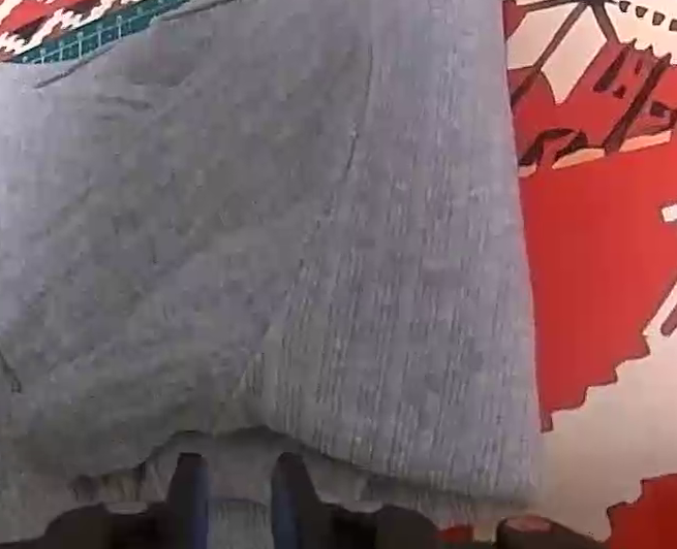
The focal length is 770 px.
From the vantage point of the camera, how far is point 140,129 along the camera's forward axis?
0.261 m

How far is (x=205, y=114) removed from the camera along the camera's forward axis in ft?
0.838

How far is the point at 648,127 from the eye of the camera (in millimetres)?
231

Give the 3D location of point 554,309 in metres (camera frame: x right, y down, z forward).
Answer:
(0.064, 0.010, 0.220)

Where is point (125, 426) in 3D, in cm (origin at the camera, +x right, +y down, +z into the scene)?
(-6.1, 4.4, 21.1)

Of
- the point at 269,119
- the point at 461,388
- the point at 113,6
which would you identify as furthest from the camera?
the point at 113,6

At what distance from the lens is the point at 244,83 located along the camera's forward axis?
0.255 m

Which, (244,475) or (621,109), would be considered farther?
(621,109)

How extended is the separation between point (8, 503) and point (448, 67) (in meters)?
0.195

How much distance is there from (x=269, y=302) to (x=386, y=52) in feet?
0.289

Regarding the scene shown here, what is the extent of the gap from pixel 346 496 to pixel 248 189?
9.7cm

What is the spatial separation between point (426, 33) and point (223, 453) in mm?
142

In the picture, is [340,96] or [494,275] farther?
[340,96]

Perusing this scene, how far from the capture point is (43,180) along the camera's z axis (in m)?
0.262

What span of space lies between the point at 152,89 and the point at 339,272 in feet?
0.369

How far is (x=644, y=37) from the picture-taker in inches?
9.56

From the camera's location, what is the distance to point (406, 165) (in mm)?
219

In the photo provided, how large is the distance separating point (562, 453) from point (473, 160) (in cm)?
8.6

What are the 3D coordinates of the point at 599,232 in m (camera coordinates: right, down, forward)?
(0.080, -0.013, 0.224)

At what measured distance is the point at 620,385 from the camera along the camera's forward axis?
0.207m

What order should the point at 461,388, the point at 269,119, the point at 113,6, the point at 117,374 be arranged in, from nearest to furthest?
the point at 461,388 < the point at 117,374 < the point at 269,119 < the point at 113,6

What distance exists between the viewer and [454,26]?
0.232 metres

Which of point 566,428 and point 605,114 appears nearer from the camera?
point 566,428
